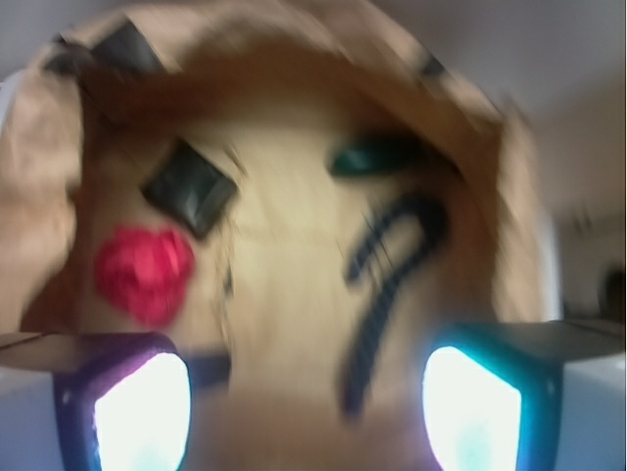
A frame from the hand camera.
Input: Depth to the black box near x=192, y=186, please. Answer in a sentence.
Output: In this image, the depth of the black box near x=192, y=186 is roughly 8.3 in.
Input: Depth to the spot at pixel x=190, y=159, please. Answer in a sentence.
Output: In this image, the depth of the spot at pixel x=190, y=159 is roughly 8.3 in.
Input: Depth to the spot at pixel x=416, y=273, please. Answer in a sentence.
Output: In this image, the depth of the spot at pixel x=416, y=273 is roughly 9.7 in.
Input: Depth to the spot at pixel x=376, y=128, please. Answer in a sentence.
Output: In this image, the depth of the spot at pixel x=376, y=128 is roughly 9.4 in.
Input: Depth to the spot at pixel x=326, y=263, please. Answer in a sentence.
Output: In this image, the depth of the spot at pixel x=326, y=263 is roughly 9.3 in.
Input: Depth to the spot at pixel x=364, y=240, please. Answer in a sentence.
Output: In this image, the depth of the spot at pixel x=364, y=240 is roughly 9.5 in.
